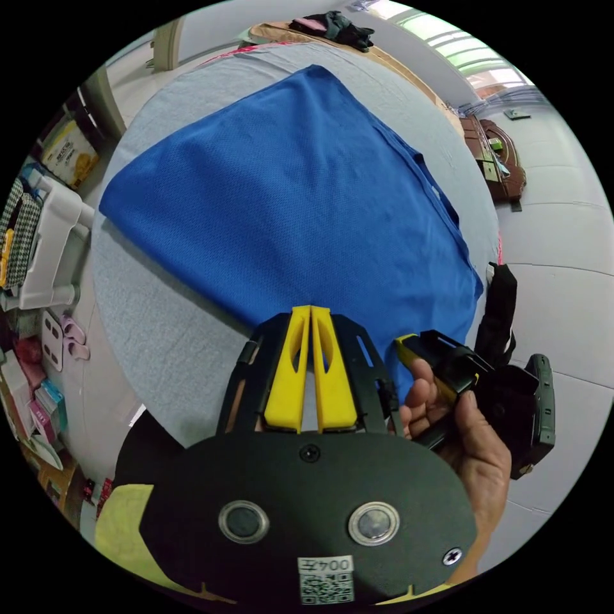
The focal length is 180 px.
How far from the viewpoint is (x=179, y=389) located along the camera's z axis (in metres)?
0.13

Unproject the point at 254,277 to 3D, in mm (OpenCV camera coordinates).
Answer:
(-48, -30, 150)

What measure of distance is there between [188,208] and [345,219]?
15.7cm

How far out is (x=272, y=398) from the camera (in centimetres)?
6.7

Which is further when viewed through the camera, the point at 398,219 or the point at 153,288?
the point at 398,219

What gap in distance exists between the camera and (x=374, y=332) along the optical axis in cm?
21.4

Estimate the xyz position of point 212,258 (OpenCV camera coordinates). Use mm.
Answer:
(-82, -46, 134)

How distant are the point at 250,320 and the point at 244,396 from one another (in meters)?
0.09

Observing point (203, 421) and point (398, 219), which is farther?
point (398, 219)

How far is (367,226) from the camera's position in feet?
0.63

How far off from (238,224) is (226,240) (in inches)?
0.69

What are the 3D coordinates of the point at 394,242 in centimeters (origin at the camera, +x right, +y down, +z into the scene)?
(11.2, -9.2, 21.2)

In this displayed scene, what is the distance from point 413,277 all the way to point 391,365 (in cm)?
13.1

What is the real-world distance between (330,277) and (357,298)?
41 millimetres

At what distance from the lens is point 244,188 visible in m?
0.13

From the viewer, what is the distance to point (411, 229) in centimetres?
22.4

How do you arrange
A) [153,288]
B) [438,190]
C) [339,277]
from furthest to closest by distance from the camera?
1. [438,190]
2. [339,277]
3. [153,288]

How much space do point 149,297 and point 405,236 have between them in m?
0.31

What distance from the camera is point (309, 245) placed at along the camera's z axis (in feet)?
0.55

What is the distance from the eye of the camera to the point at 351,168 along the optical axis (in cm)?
17.5

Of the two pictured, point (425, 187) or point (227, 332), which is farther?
point (425, 187)

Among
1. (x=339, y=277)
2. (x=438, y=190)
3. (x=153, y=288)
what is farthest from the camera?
(x=438, y=190)

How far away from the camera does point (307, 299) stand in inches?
6.80
